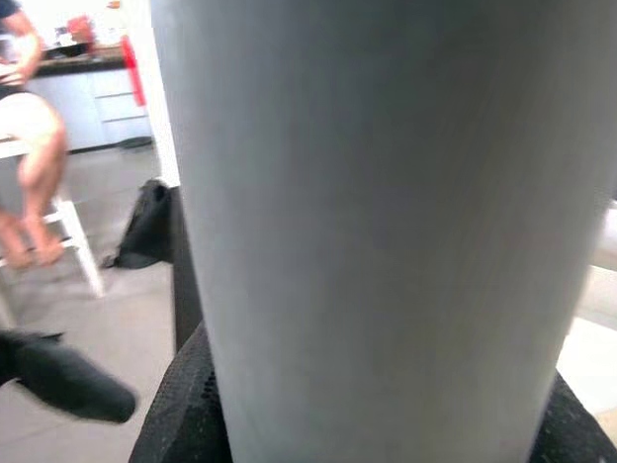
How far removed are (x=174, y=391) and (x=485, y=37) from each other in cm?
6.6

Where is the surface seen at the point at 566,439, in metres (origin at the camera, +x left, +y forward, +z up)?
(-0.041, 0.063, -0.033)

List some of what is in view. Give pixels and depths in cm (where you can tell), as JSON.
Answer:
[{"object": "leg", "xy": [390, 224], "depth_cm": 4.8}, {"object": "person", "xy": [46, 144]}]

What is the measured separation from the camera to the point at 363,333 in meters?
0.054

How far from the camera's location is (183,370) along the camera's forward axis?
0.067 metres

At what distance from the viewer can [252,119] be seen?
0.155 ft

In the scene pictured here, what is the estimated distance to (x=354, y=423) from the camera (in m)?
0.060

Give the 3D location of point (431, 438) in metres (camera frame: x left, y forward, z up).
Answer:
(-0.019, 0.061, -0.032)

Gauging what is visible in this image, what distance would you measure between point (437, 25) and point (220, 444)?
2.56 inches

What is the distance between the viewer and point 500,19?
4.1 centimetres

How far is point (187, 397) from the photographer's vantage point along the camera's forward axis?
6.4cm

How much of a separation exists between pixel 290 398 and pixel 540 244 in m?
0.041

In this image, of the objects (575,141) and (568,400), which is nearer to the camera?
(575,141)

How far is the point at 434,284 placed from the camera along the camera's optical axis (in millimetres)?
51

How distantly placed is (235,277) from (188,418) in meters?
0.025

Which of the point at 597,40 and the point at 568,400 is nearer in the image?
the point at 597,40

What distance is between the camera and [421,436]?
0.061 m

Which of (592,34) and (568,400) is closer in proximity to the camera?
(592,34)
